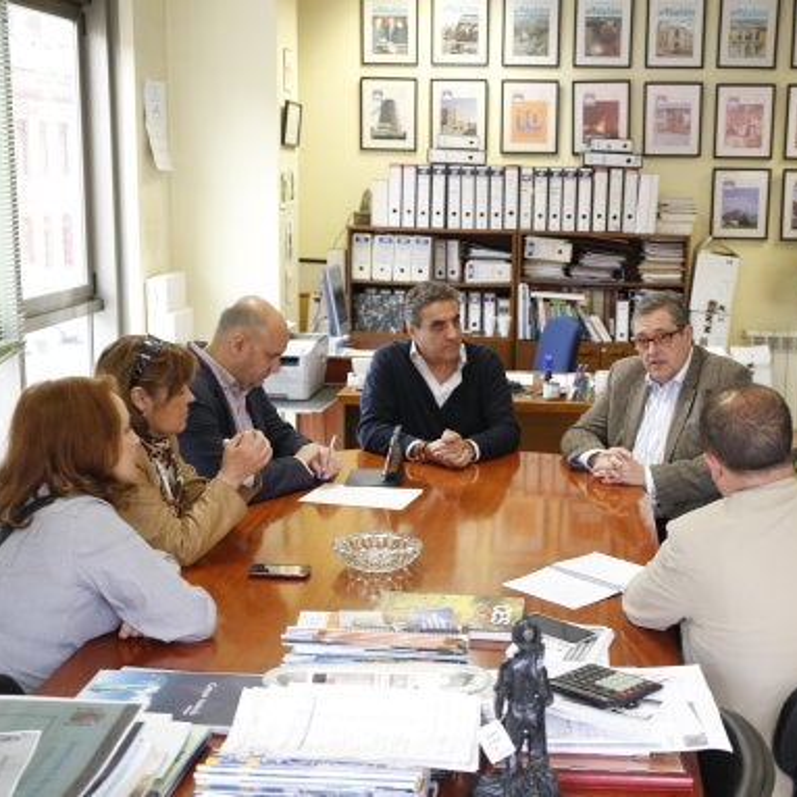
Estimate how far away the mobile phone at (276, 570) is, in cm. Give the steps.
Edge pixels: (249, 570), (311, 573)
Actual size parallel to the image plane ≈ 13.2 cm
Size in pixels = √((311 − 249)² + (573 − 570)²) = 62 px
Focal length ≈ 1130 px
Distance from the camera = focal length × actual size ÷ size in pixels = 1130 × 13.2 ÷ 62 = 240.6 cm
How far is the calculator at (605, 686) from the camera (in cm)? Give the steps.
Edge pixels: (549, 680), (661, 686)
Actual size parallel to the image plane ≈ 16.8 cm
Size in pixels = √((661 − 549)² + (686 − 680)²) = 112 px
Distance from the camera = focal length × actual size ÷ size in pixels = 1130 × 16.8 ÷ 112 = 169.5 cm
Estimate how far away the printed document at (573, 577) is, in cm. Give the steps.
Edge pixels: (503, 584), (642, 568)
Actual size parallel to the image plane ≈ 29.6 cm
Size in pixels = √((642 − 503)² + (584 − 568)²) = 140 px
Distance from the camera = focal length × actual size ÷ size in pixels = 1130 × 29.6 ÷ 140 = 238.9 cm
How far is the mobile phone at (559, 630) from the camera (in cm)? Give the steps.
Edge pixels: (524, 618), (592, 639)
Actual size parallel to the image plane ≈ 13.0 cm
Size in pixels = √((592 − 524)² + (639 − 618)²) = 71 px
Distance from the camera = focal length × actual size ÷ size in pixels = 1130 × 13.0 ÷ 71 = 206.9 cm
